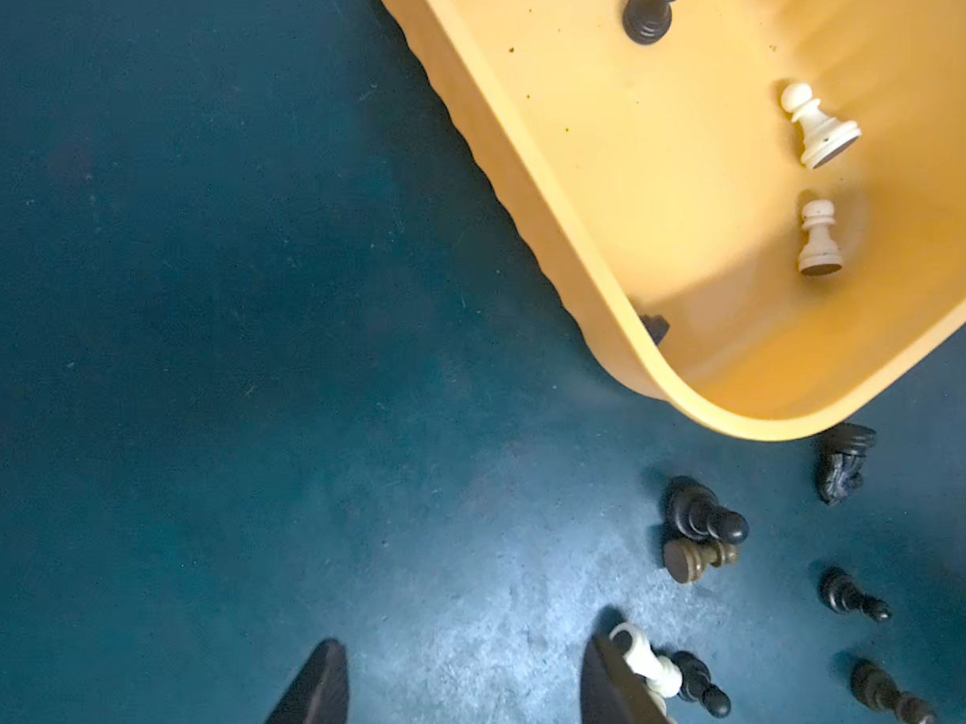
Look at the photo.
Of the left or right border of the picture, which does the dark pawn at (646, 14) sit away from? left
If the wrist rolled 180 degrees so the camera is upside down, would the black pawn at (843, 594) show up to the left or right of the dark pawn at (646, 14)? left
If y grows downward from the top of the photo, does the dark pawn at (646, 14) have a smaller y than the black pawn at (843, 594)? yes
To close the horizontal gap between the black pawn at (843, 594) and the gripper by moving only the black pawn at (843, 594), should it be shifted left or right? left
